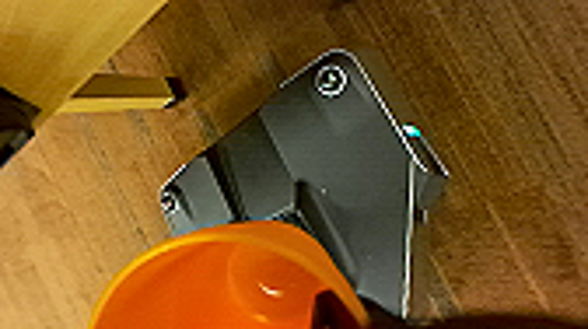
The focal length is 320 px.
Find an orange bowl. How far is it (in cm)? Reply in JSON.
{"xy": [218, 281], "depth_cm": 15.6}
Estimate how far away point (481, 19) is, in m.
0.688
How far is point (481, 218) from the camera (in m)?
0.767
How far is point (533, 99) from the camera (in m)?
0.678
